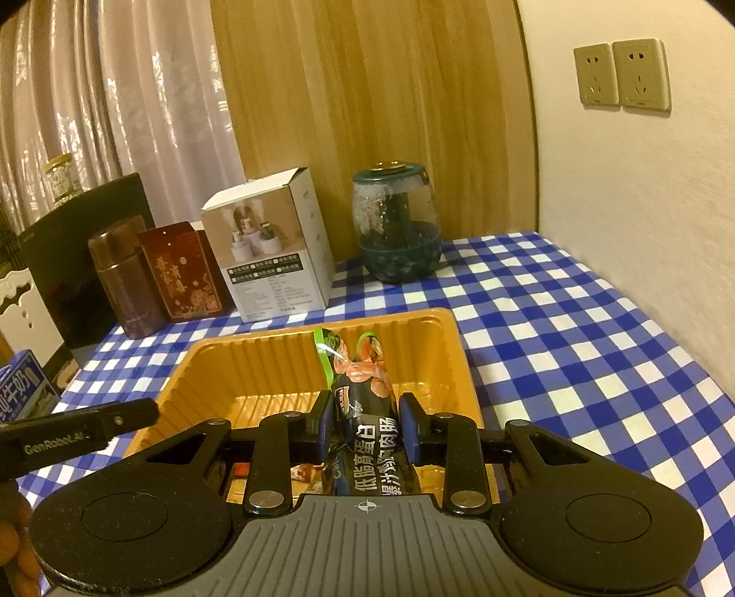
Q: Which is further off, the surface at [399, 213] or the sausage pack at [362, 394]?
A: the surface at [399, 213]
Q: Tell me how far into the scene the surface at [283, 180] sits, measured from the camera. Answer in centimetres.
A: 39.9 centimetres
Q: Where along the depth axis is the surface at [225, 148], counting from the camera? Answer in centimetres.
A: 120.5 centimetres
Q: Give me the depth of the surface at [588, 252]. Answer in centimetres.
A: 44.4 centimetres
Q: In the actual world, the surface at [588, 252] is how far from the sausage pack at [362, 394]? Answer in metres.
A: 0.481 metres
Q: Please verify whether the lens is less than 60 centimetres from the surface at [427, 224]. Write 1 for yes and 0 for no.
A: 1
